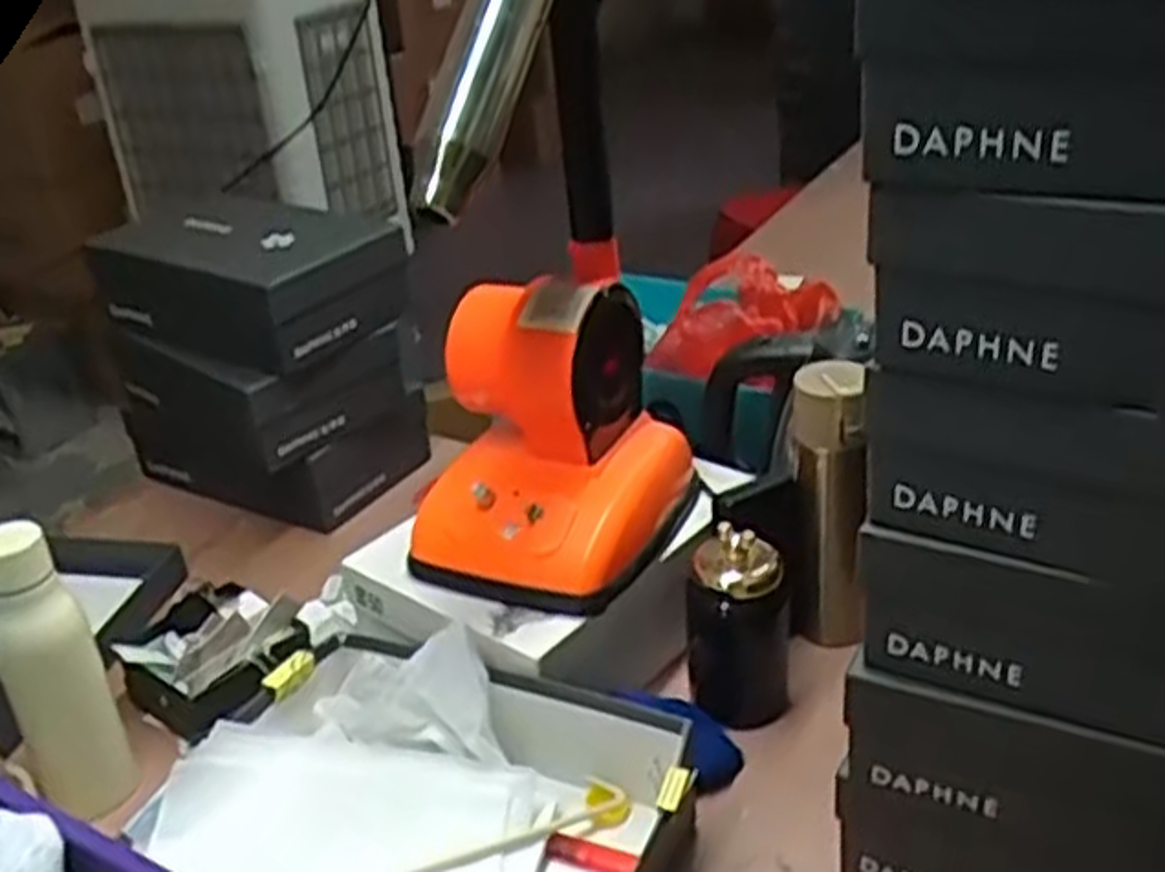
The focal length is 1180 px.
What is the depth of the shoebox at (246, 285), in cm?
119.4
